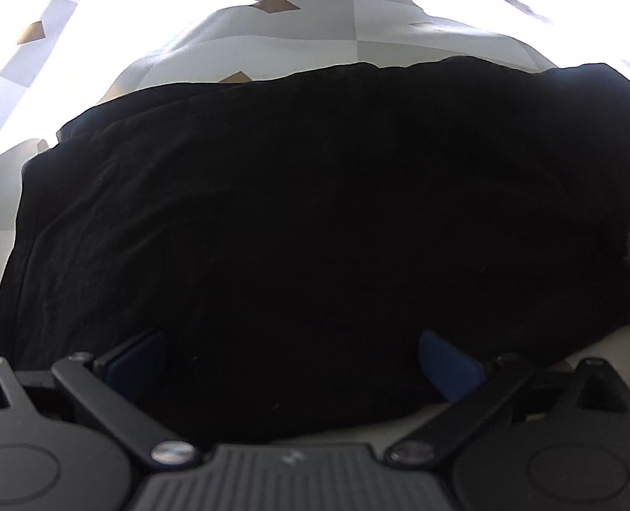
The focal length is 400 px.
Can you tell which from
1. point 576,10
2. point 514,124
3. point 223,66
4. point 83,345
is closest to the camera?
point 83,345

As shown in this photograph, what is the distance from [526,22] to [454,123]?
18.78 inches

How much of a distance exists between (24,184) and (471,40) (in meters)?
0.395

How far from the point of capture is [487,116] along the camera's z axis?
199 mm

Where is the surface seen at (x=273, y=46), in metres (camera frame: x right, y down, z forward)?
(-0.032, -0.169, 0.295)

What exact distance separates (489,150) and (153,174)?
0.179 m

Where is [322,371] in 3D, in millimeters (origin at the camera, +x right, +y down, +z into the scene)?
(3, 45, 153)

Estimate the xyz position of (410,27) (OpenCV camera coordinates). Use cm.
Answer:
(9.9, -22.9, 35.5)

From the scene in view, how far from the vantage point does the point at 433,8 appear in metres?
0.431

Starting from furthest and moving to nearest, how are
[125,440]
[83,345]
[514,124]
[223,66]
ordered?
[223,66], [514,124], [83,345], [125,440]

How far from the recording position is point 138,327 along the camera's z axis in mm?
157

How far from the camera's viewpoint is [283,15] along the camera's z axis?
0.345 m

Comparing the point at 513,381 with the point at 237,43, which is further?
the point at 237,43

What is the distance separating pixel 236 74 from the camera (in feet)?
0.881

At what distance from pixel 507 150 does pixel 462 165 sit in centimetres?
2.9

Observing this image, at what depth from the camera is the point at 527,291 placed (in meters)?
0.170

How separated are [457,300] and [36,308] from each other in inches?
8.04

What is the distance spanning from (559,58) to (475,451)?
429 millimetres

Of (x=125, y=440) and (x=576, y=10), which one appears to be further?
(x=576, y=10)

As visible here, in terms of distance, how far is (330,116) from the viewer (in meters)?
0.211

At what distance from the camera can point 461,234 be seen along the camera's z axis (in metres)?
0.180

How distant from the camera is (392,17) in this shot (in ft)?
1.262
